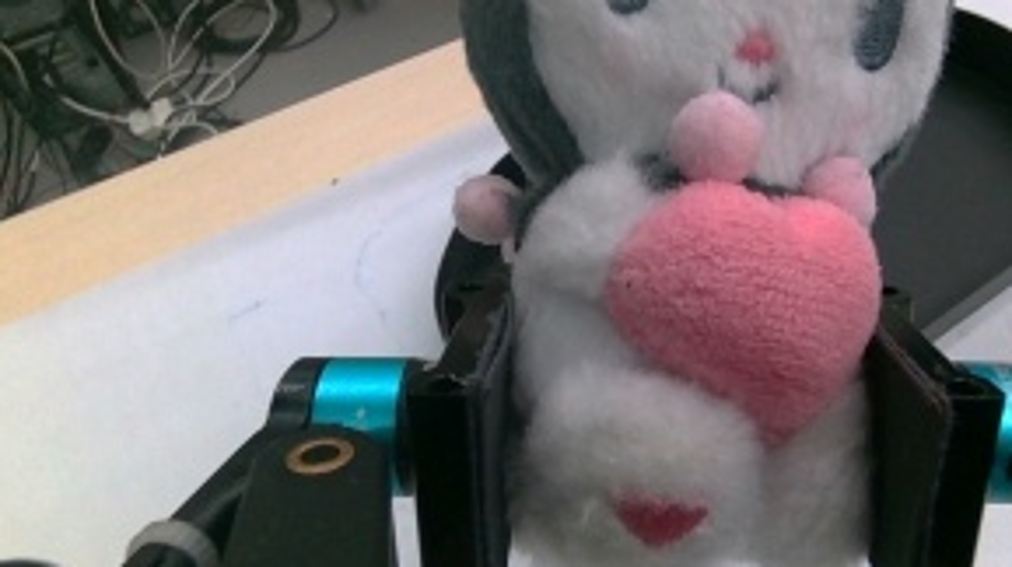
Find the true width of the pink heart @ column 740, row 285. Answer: Around 2.2 centimetres across.
